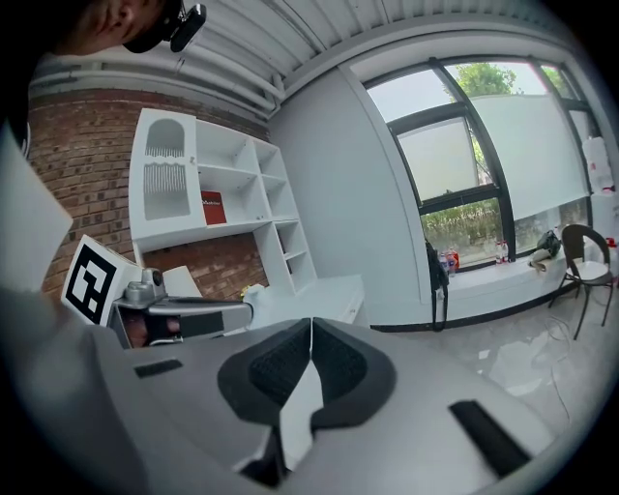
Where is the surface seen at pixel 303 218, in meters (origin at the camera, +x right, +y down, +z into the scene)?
(-0.092, -0.292, 1.480)

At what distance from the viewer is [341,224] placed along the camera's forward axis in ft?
4.259

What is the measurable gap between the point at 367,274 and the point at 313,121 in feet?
5.198

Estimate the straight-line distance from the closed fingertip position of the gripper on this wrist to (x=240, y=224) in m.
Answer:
0.753

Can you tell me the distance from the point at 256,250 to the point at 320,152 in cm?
107.6

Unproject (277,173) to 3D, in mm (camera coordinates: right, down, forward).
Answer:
(-297, -619, 1147)

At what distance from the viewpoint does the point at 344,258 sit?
134.7 centimetres

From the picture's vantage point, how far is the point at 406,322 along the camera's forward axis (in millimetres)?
1148

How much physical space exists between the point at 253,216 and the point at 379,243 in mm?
1009

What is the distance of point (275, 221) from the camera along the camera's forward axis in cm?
94.2

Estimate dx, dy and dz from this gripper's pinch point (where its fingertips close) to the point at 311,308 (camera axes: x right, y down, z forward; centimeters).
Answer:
(0.6, 27.2, 61.7)

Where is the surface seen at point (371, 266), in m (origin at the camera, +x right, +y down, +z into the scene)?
(0.528, 0.177, 1.234)

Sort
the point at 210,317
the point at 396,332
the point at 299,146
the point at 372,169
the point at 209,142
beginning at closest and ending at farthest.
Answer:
the point at 210,317
the point at 209,142
the point at 372,169
the point at 396,332
the point at 299,146

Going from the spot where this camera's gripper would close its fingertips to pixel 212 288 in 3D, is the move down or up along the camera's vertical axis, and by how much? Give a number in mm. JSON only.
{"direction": "down", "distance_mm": 209}

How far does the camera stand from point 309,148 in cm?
128.8

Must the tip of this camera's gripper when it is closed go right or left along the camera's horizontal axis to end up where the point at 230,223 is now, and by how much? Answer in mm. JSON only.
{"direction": "left", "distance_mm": 406}

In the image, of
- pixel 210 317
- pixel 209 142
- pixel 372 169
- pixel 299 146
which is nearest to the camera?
pixel 210 317

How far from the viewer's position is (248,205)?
3.193 feet

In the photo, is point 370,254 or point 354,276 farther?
point 370,254

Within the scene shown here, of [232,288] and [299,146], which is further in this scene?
[299,146]

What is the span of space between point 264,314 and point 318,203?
130.4 centimetres

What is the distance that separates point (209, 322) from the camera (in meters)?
0.112

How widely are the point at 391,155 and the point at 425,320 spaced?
1.471m

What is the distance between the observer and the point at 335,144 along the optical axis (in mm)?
1165

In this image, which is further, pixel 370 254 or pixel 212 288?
pixel 370 254

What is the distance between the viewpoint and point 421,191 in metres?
1.177

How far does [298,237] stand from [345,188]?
23.54 inches
